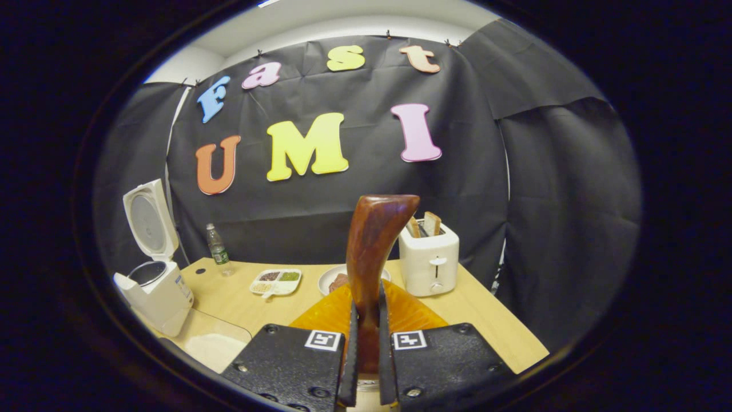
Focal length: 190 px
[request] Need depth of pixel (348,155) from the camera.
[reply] Measured from the camera, pixel (348,155) is 685mm away.
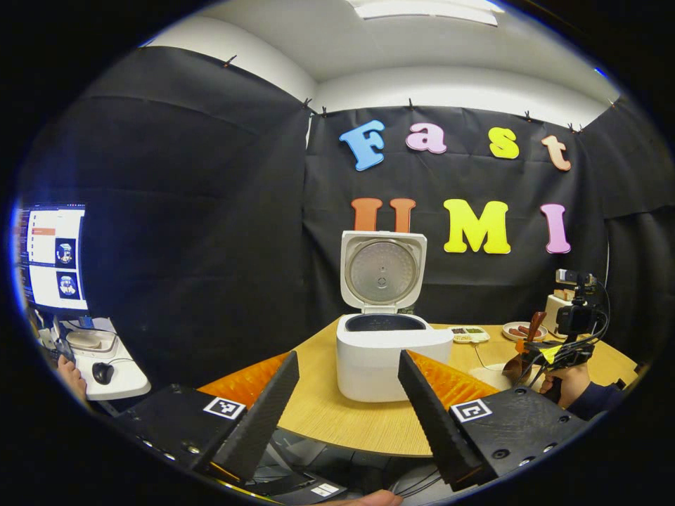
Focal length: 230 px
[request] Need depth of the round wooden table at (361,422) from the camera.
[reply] Measured from the camera, the round wooden table at (361,422) is 303mm away.
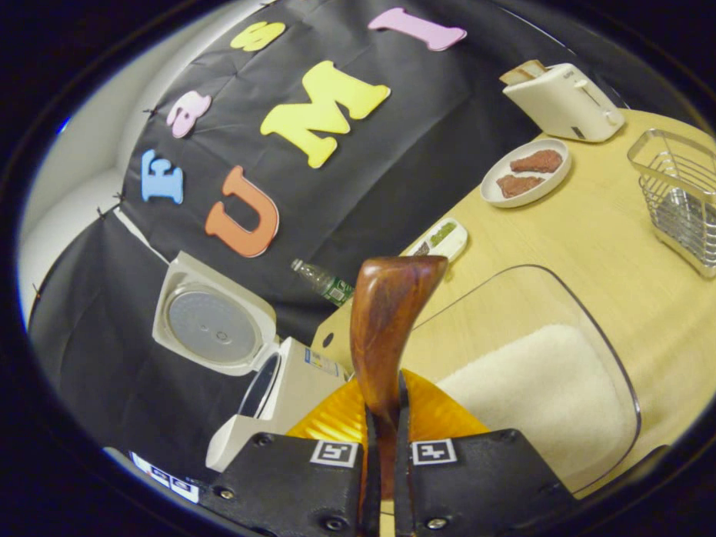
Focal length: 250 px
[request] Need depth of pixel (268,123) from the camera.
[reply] Measured from the camera, pixel (268,123) is 617mm away.
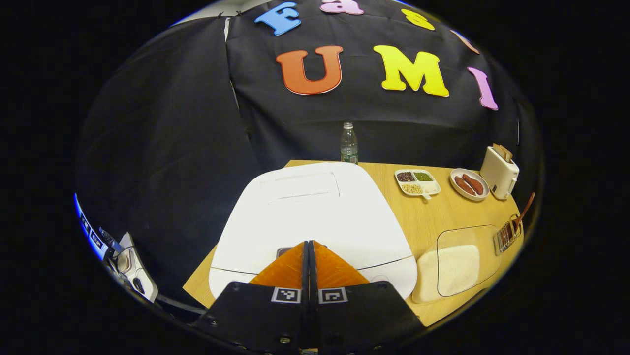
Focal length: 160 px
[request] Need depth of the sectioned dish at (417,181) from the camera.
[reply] Measured from the camera, the sectioned dish at (417,181) is 489mm away.
